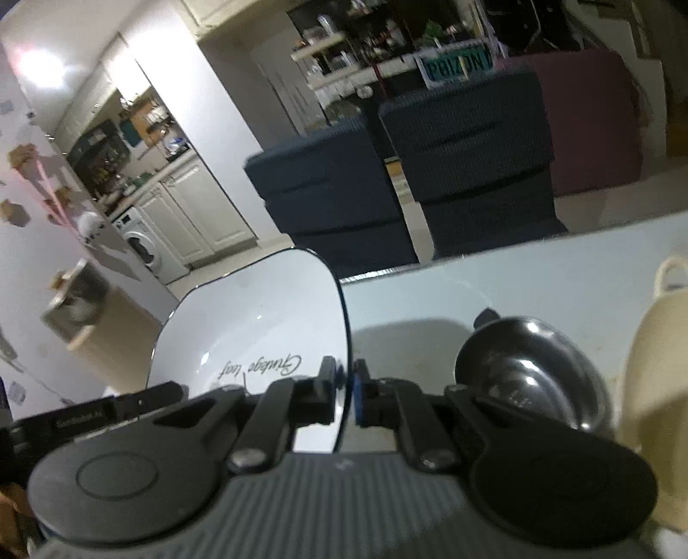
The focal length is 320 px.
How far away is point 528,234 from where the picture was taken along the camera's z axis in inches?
28.64

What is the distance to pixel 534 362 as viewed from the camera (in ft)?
0.735

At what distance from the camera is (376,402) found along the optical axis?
0.093 m

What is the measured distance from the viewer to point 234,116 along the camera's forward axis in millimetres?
1596

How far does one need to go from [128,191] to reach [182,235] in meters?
0.810

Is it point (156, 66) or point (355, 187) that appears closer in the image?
point (355, 187)

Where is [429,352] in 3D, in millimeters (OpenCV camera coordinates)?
(81, 57, 296)

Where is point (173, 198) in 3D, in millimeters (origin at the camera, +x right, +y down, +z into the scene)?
(-1309, -713, 2113)

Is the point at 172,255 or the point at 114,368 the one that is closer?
the point at 114,368

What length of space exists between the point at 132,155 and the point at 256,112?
5.258 feet

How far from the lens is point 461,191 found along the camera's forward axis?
28.05 inches

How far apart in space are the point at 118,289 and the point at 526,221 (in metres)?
0.914

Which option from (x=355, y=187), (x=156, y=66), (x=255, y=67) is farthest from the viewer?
(x=255, y=67)

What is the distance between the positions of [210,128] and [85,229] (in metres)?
1.203

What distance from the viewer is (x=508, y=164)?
2.119ft

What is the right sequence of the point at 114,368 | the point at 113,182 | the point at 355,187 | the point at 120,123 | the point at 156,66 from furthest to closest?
the point at 113,182 > the point at 120,123 > the point at 156,66 > the point at 355,187 > the point at 114,368

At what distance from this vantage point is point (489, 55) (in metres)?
1.136

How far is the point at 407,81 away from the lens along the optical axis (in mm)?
1377

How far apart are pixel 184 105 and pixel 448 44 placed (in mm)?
1553

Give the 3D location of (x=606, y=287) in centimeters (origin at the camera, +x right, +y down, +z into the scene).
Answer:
(26.0, -0.5, 23.9)

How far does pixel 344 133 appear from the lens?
0.612 m

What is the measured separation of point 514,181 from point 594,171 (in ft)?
3.581

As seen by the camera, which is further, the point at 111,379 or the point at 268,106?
the point at 268,106
